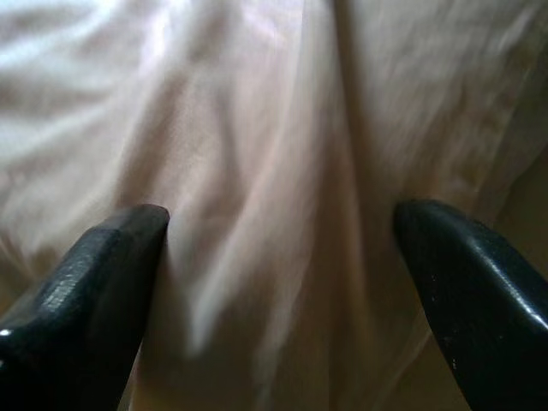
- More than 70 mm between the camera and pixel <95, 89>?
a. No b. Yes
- b.
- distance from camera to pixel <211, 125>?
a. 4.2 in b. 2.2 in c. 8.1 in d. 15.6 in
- a.
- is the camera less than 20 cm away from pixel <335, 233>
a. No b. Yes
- b.
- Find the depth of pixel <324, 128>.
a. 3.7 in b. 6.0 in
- a.
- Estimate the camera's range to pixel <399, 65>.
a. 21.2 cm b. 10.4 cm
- b.
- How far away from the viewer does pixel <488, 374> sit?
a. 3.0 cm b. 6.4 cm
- b.
